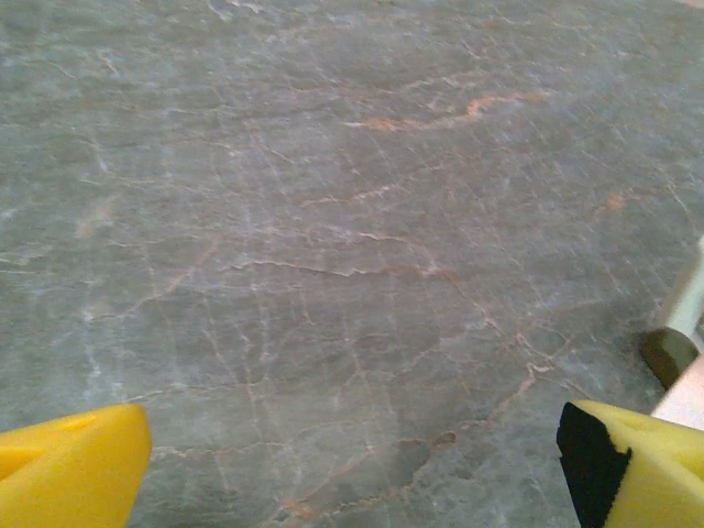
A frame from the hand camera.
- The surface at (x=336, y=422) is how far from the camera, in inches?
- About 6.7 inches.
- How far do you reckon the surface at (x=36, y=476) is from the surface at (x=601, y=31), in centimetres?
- The distance is about 52.7 centimetres.
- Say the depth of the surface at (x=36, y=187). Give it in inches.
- It's roughly 7.3 inches from the lens.
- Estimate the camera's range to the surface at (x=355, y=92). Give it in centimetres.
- About 27.4 centimetres from the camera.
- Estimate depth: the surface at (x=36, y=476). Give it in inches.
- 2.5 inches from the camera.
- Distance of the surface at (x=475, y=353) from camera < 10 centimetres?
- No
